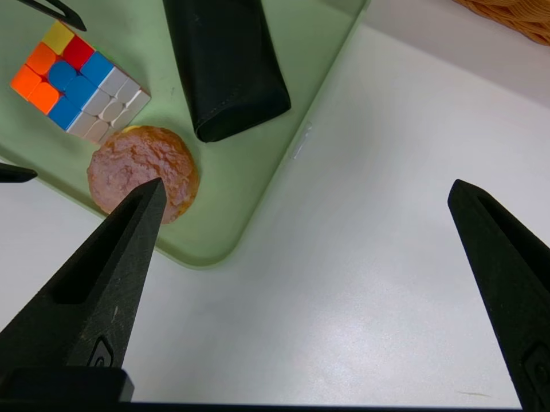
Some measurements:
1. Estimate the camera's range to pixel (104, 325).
Its depth is about 7.5 centimetres.
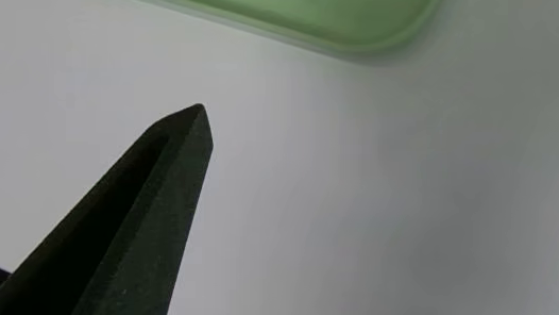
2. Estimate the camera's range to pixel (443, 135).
Its depth is about 26.0 centimetres.
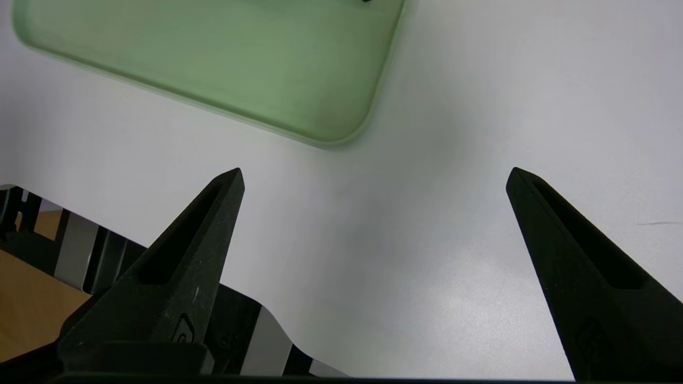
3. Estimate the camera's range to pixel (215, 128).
Its depth is about 29.9 centimetres.
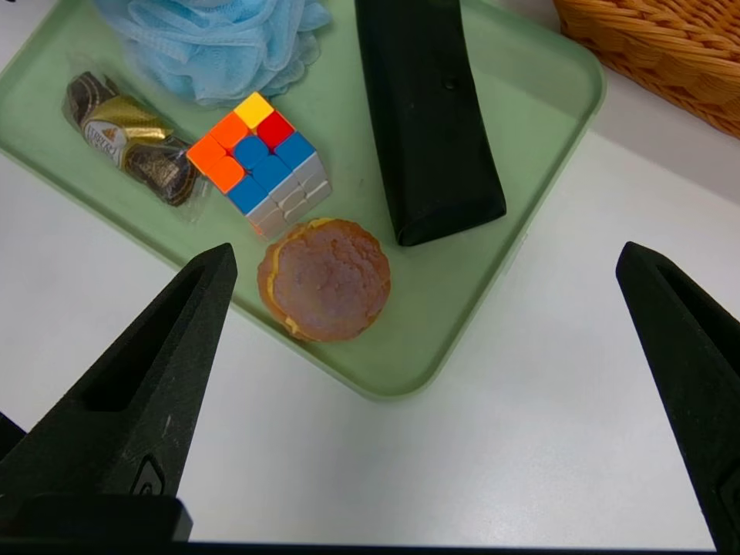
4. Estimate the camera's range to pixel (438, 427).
Its depth is about 30.2 centimetres.
